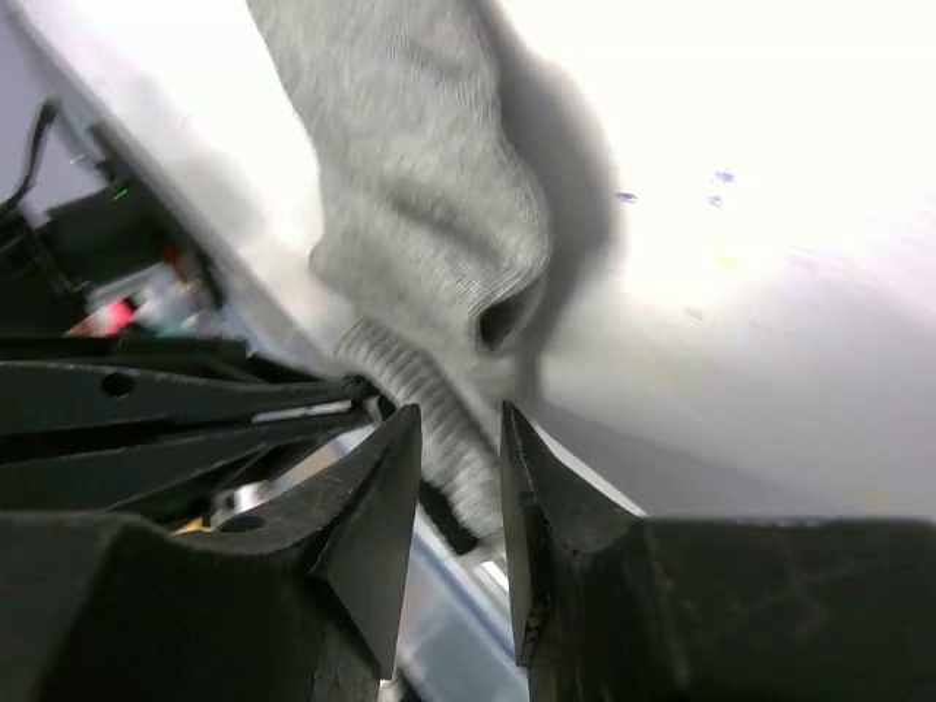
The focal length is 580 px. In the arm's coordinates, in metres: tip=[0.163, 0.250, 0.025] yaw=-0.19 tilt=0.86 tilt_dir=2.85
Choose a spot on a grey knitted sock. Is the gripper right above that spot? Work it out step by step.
Grey knitted sock: pixel (433, 244)
Where the gripper would land: (484, 402)
Error right in the image ≈ -0.020 m
Error up in the image ≈ 0.039 m
Image right, in the arm's axes = (cos(yaw), sin(yaw)) = (cos(-0.19), sin(-0.19)) = (0.982, -0.189)
Image up, in the arm's axes = (-sin(yaw), cos(yaw)) = (0.189, 0.982)
Move = error right * image right + error up * image up = -0.020 * (0.982, -0.189) + 0.039 * (0.189, 0.982) = (-0.012, 0.042) m
Goal = tip + move = (0.163, 0.250) + (-0.012, 0.042) = (0.151, 0.292) m
Distance to move = sqrt((-0.012)^2 + 0.042^2) = 0.044 m
Lined up (within 0.02 m)? 0.044 >= 0.02, so no
